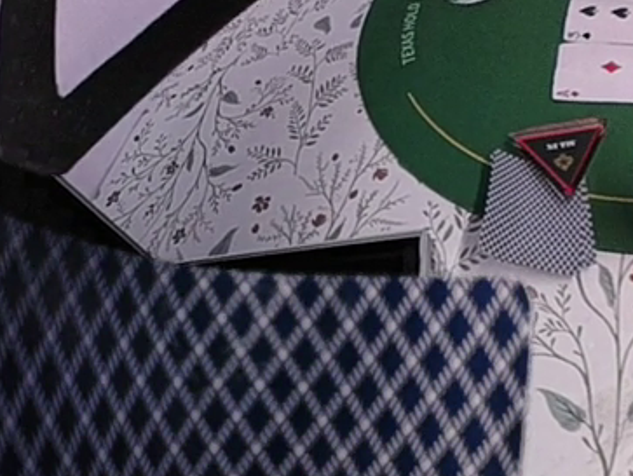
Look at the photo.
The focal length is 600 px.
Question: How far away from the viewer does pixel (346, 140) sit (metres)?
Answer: It's about 0.462 m away.

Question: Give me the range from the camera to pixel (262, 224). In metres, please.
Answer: 0.454 m.

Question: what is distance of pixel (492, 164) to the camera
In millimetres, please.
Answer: Roughly 363 mm.

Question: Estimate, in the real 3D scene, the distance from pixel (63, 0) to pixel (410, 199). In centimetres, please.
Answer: I get 40.6 cm.

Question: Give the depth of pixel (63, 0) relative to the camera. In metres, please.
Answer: That's 0.535 m.

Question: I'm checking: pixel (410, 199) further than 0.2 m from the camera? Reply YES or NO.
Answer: YES

